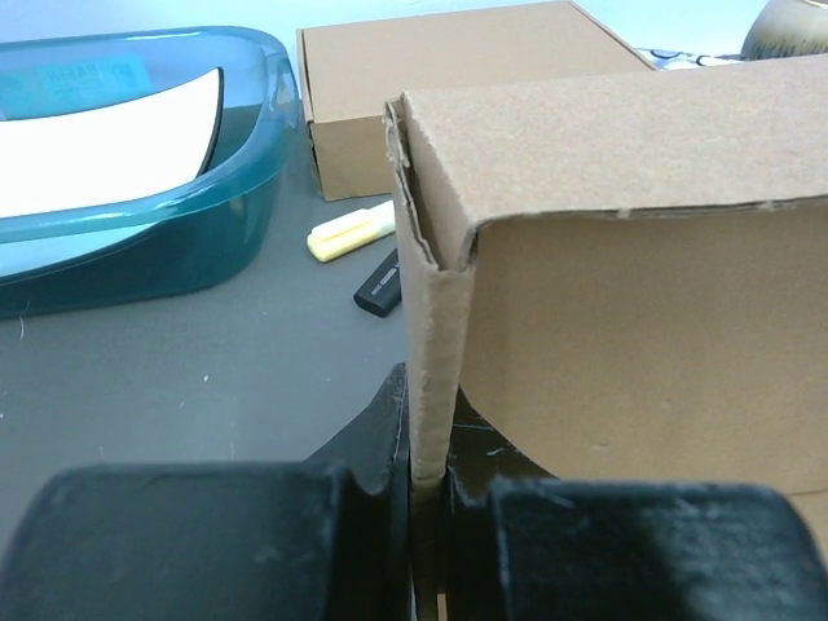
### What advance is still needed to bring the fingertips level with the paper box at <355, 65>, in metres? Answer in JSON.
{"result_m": 0.32}

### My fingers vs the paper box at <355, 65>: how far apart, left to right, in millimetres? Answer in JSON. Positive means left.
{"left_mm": 56}

